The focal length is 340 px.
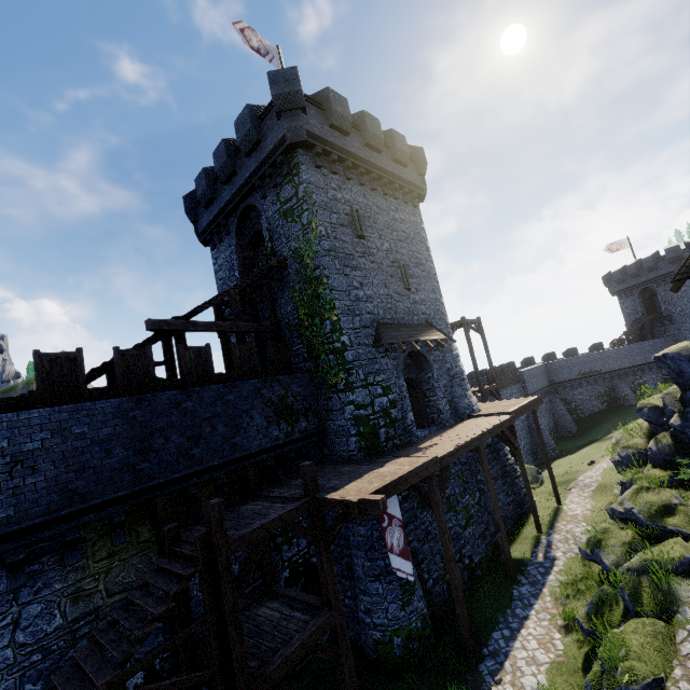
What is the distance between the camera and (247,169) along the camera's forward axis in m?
17.5

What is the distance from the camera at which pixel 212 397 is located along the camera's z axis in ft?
38.6

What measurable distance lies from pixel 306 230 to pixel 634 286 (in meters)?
51.0

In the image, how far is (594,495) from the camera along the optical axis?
1942 cm

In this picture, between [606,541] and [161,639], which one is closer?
[161,639]

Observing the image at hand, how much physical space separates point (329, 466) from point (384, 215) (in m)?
13.3

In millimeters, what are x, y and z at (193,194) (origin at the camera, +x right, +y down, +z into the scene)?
(-9646, -9577, 21969)

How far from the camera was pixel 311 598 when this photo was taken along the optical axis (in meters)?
10.4

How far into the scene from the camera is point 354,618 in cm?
1246

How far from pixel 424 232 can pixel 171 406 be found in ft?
57.9

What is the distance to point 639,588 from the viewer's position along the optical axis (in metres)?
9.29

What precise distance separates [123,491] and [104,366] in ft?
13.8

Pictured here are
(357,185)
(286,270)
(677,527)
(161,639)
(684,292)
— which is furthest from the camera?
(684,292)

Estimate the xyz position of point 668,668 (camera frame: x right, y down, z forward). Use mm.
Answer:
(6860, 6860, 7305)

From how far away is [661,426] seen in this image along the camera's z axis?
612 inches

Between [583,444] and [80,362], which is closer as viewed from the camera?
[80,362]

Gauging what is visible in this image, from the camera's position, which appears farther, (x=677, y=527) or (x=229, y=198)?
(x=229, y=198)

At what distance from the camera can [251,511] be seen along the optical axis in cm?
1023

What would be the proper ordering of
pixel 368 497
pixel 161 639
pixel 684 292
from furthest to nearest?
pixel 684 292, pixel 161 639, pixel 368 497

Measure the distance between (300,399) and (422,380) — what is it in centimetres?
754

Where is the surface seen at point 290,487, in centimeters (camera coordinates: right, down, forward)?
(-186, 488, 1179)

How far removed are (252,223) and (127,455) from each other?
13.8 meters

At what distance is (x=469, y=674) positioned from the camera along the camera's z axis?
10273 millimetres
